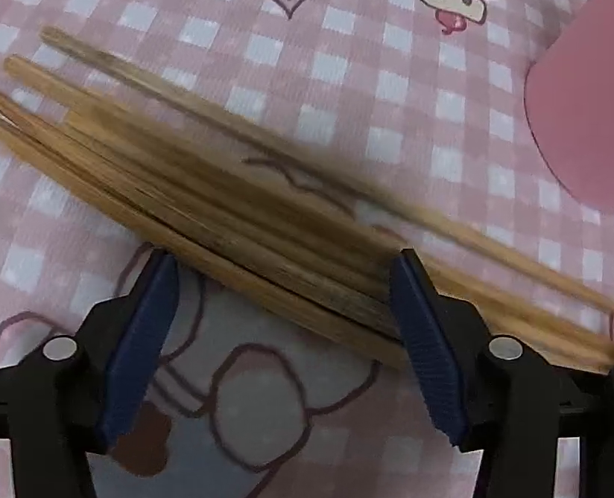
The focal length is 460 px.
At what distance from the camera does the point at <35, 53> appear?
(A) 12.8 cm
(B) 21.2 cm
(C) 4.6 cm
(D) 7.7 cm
A
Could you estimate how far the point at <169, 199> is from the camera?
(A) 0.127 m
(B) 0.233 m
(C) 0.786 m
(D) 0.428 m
A
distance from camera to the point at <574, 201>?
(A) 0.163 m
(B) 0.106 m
A
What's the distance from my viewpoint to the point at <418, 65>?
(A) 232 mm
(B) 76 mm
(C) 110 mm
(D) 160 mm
D
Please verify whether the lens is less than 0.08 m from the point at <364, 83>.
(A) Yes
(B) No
B
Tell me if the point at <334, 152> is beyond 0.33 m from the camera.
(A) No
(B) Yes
A
